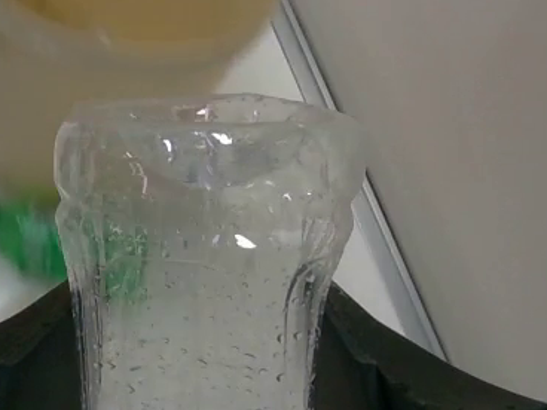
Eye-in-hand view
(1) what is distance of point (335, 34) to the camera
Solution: 71.3 centimeters
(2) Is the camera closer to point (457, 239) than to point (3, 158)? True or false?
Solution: false
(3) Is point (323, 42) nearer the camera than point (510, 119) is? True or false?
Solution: false
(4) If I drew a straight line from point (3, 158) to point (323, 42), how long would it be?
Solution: 44.9 centimeters
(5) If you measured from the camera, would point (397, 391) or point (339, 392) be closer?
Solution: point (397, 391)
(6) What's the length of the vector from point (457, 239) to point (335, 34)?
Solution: 28.8 centimeters
